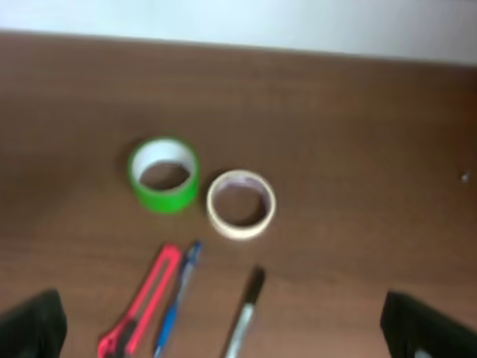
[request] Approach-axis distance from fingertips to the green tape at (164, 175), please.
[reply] 37.2 centimeters
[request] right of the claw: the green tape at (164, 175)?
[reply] nope
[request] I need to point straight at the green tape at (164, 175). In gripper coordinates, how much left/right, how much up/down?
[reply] left: 9.1 centimeters, then down: 11.8 centimeters
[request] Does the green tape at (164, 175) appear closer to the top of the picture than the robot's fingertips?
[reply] yep
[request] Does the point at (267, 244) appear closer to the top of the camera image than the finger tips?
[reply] yep
